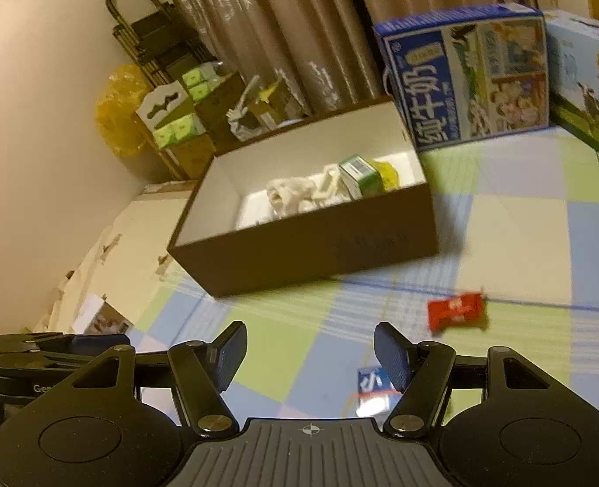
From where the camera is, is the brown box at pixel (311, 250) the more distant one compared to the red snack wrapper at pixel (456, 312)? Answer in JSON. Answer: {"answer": true}
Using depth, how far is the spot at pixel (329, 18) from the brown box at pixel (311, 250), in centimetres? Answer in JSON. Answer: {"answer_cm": 142.9}
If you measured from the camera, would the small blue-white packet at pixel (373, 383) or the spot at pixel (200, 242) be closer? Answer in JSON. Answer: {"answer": "small blue-white packet at pixel (373, 383)"}
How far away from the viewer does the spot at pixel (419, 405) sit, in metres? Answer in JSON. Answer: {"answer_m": 0.062}
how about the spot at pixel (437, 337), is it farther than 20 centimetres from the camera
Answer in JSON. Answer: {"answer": true}
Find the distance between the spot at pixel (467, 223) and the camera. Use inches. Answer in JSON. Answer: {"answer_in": 15.8}
